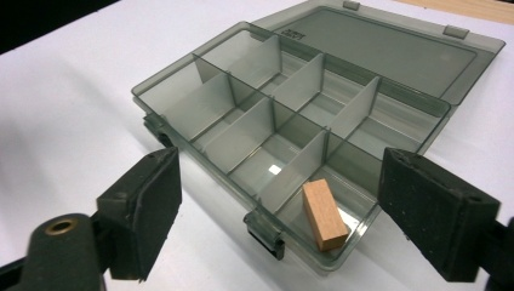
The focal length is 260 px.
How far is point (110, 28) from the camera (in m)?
0.375
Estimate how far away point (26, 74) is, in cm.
32.6
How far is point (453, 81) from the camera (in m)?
0.226
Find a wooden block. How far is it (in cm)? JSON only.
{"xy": [327, 223], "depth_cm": 14.3}
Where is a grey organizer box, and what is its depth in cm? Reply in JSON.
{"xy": [336, 101], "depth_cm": 23.1}
